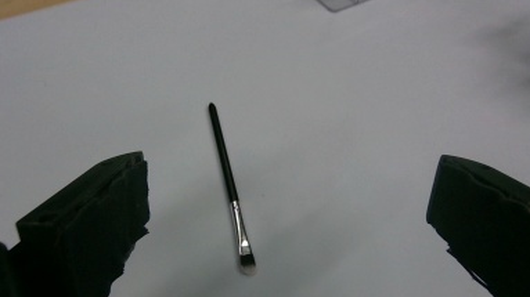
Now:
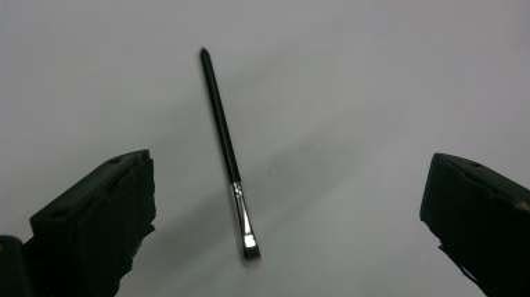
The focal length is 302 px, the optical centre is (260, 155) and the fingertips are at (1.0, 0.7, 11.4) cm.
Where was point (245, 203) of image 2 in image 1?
[242, 218]
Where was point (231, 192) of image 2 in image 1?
[231, 210]
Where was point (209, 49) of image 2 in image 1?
[215, 103]
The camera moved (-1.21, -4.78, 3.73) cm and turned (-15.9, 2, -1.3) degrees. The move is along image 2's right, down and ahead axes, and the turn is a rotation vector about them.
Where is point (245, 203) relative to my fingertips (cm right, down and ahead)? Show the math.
Same point in image 1: (242, 218)
Lens distortion: small
With the camera's turn undone = (242, 218) rotated by (15.9, -2, 1.3) degrees = (231, 133)
Parallax in y = 133 - 203 = -70 px
Pixels from centre = 133 - 155 = -22 px
Depth = (focal length * move down - pixels from centre * move ahead) / parallax = (302 * (-4.78) - (-22) * 3.73) / (-70) = (-1443.56 - (-82.06)) / (-70) = -1361.5 / (-70) = 19.4 cm
Right of the camera = (x - centre x) * depth / focal length = (245 - 260) * 19.4 / 302 = -1.0 cm
Down from the camera = (y - centre y) * depth / focal length = (203 - 155) * 19.4 / 302 = 3.1 cm
Offset = (right, down, depth) - fingertips = (-1.0, 3.1, 19.4) - (1.0, 0.7, 11.4) = (-2.0, 2.4, 8.0) cm
Would closing now pinch that exact spot? no
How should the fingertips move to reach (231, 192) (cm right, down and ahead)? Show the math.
Same point in image 1: (231, 210)
Lens distortion: small
With the camera's turn undone = (231, 210) rotated by (15.9, -2, 1.3) degrees = (220, 125)
Parallax in y = 125 - 192 = -67 px
Pixels from centre = 125 - 155 = -30 px
Depth = (focal length * move down - pixels from centre * move ahead) / parallax = (302 * (-4.78) - (-30) * 3.73) / (-67) = (-1443.56 - (-111.9)) / (-67) = -1331.66 / (-67) = 19.9 cm
Right of the camera = (x - centre x) * depth / focal length = (231 - 260) * 19.9 / 302 = -1.9 cm
Down from the camera = (y - centre y) * depth / focal length = (192 - 155) * 19.9 / 302 = 2.4 cm
Offset = (right, down, depth) - fingertips = (-1.9, 2.4, 19.9) - (1.0, 0.7, 11.4) = (-2.9, 1.7, 8.5) cm
Would closing now pinch that exact spot? no
